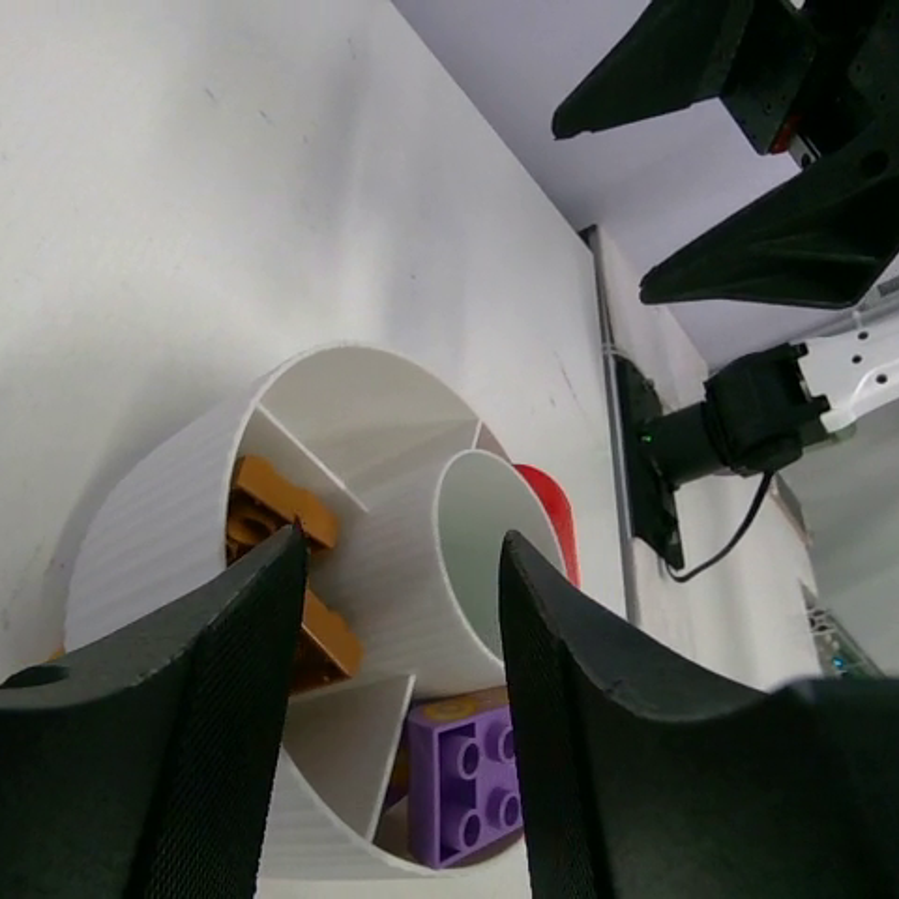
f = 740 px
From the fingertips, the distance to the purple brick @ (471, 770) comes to 0.064 metres.
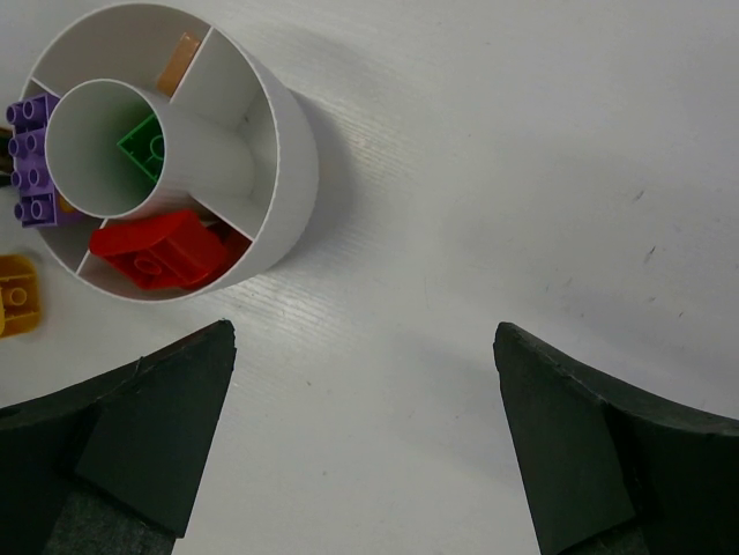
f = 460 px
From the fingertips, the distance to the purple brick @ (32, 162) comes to 0.199 metres.
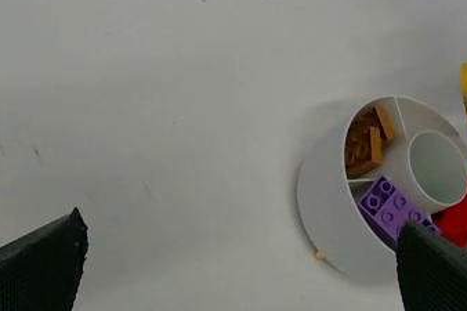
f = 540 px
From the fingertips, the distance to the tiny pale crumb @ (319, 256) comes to 0.338 metres.
